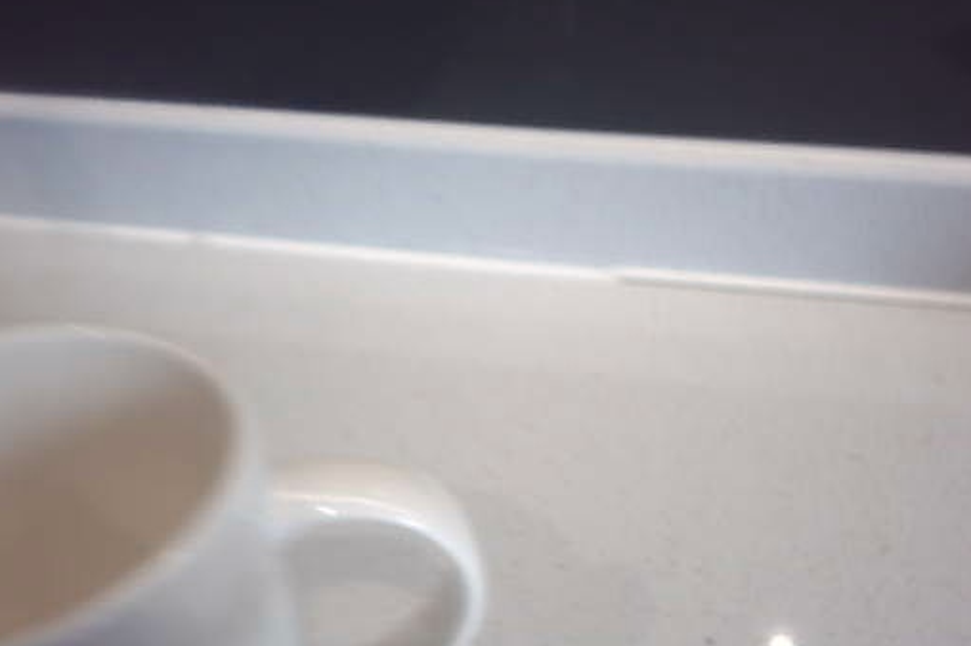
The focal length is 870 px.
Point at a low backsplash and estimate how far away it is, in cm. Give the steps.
Location: (503, 188)
Opposite edges: (498, 262), (509, 131)
Size in the image = sqrt((509 - 498)^2 + (262 - 131)^2) = 131 px
True size ≈ 5.6 cm
Depth = focal length * true size / size in the image = 870 * 5.6 / 131 = 37.2 cm
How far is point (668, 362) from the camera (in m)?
0.328
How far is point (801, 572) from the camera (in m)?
0.245
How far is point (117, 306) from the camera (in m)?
0.356
